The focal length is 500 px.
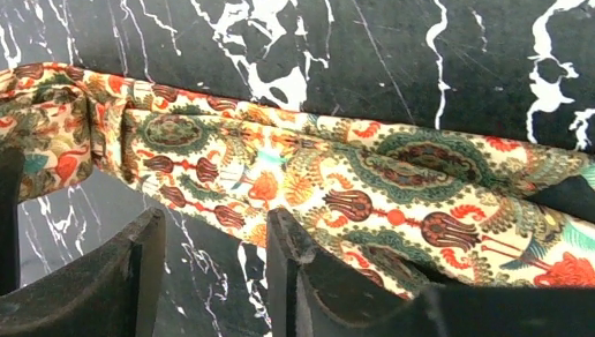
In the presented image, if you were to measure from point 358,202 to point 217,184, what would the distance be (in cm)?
6.7

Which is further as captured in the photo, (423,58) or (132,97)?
(132,97)

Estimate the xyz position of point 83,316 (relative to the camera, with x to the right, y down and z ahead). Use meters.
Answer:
(-0.032, 0.022, 0.071)

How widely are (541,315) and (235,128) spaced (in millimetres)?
179

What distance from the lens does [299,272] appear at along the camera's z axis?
0.308ft

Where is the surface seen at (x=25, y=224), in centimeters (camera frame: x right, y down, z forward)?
(-23.0, 4.8, 39.9)

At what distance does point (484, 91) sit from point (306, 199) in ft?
0.237

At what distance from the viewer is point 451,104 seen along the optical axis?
0.538 ft

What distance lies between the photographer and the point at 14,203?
234 mm

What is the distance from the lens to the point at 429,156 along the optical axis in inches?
6.65

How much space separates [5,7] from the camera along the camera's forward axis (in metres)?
0.289

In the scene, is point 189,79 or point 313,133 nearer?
point 313,133

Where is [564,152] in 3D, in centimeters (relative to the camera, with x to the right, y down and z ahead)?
(7.3, -0.4, 14.7)

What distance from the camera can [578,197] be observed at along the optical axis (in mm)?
150

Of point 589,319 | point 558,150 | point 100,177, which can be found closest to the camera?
point 589,319

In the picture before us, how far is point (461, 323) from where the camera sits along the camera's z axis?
3.5 cm

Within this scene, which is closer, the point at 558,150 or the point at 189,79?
the point at 558,150

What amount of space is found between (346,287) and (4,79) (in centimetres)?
23.6

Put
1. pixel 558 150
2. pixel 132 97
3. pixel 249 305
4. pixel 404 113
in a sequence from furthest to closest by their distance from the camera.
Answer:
pixel 249 305
pixel 132 97
pixel 404 113
pixel 558 150

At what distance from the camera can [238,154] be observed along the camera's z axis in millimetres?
209

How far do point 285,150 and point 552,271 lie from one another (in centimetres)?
9.6

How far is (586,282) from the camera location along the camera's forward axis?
0.155 meters

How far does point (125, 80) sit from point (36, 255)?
0.248 metres
